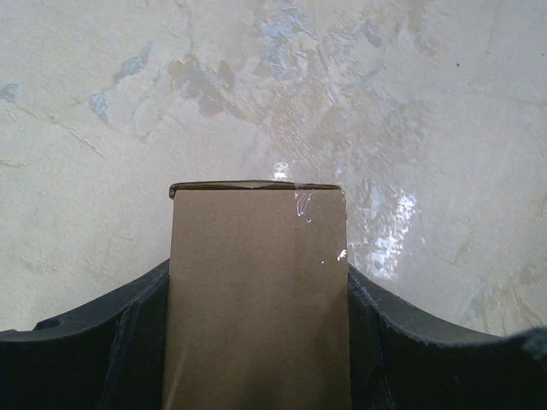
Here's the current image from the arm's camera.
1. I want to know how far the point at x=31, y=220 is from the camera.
8.8 inches, roughly.
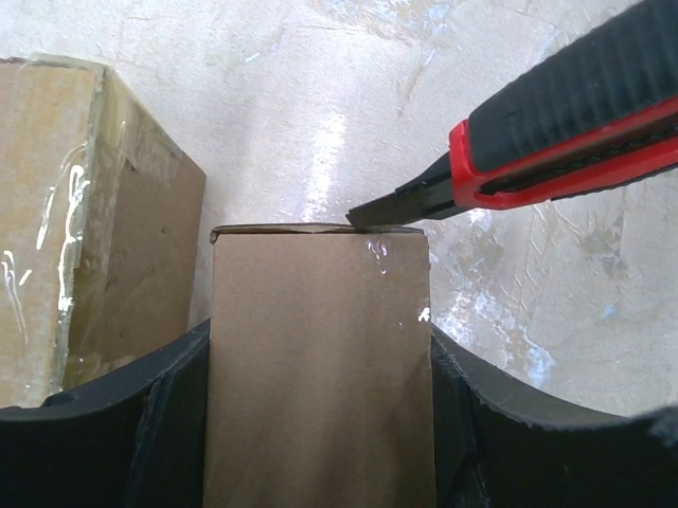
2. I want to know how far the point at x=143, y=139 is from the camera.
5.8 inches, roughly.
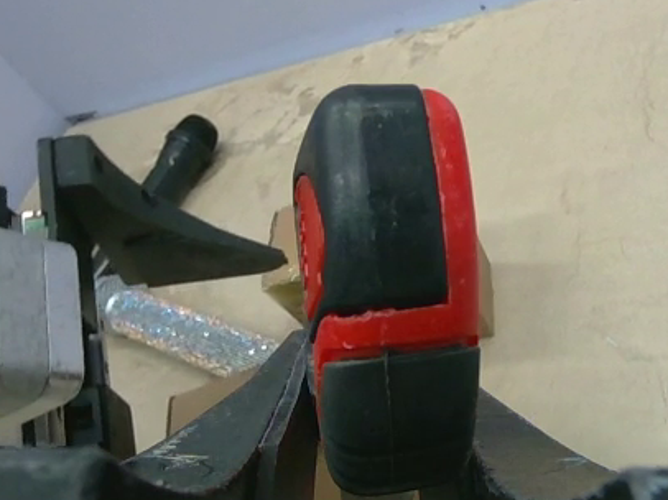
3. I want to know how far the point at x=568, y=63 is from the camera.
20.9 inches, roughly.
